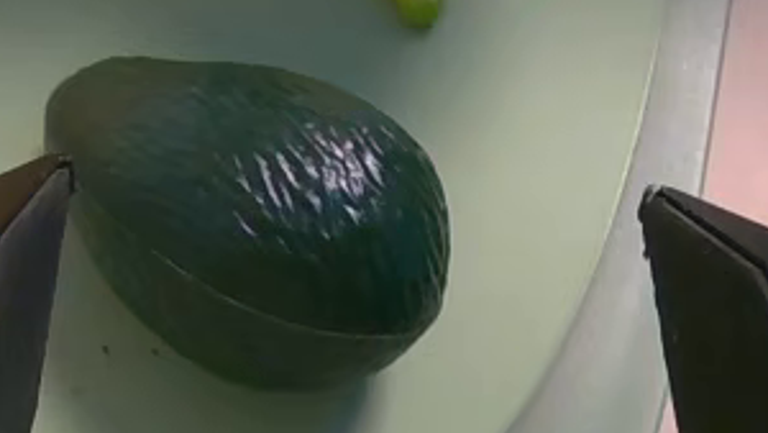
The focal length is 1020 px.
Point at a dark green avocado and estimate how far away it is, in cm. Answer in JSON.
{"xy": [259, 213], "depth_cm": 17.6}
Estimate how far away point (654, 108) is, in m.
0.252
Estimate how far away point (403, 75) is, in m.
0.256
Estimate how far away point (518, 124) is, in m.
0.249
